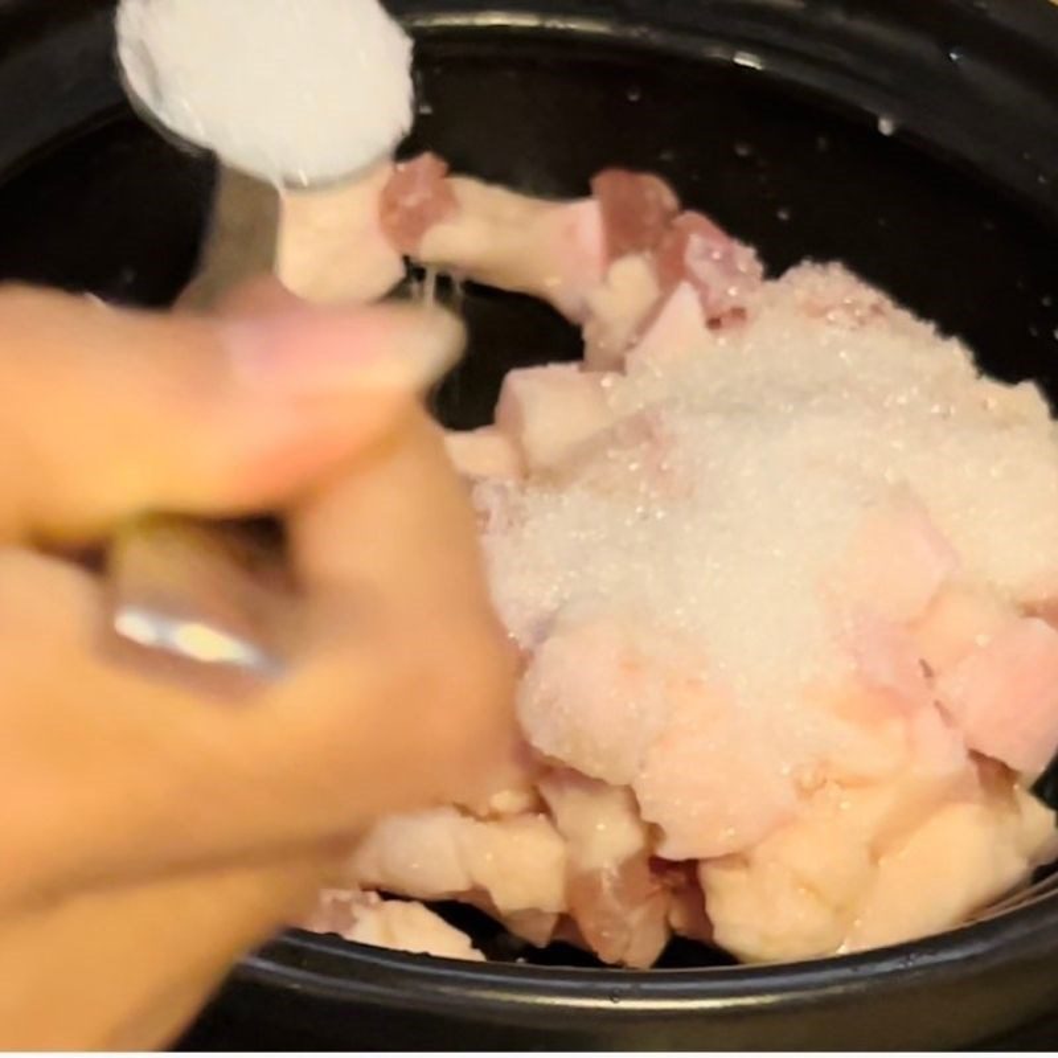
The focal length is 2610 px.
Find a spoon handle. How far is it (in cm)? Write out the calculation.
Position in the image: (191, 560)
Opposite edges: (191, 675), (242, 175)
Size in pixels = sqrt((242 - 191)^2 + (675 - 175)^2) = 503 px
Real size: about 5.3 cm
Distance = focal length * real size / size in pixels = 2610 * 5.3 / 503 = 27.5 cm
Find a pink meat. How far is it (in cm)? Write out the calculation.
Position in the image: (710, 779)
Opposite edges: (685, 680), (729, 853)
Size in pixels = sqrt((729 - 685)^2 + (853 - 680)^2) = 179 px
Real size: about 3.0 cm
Distance = focal length * real size / size in pixels = 2610 * 3.0 / 179 = 43.7 cm
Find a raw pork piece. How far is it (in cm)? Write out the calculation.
Position in the image: (390, 926)
Opposite edges: (318, 907), (483, 955)
Size in pixels = sqrt((483 - 318)^2 + (955 - 907)^2) = 172 px
Real size: about 2.9 cm
Distance = focal length * real size / size in pixels = 2610 * 2.9 / 172 = 44.0 cm
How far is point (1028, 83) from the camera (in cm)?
52.0
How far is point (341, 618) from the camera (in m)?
0.281
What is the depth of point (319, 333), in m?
0.284
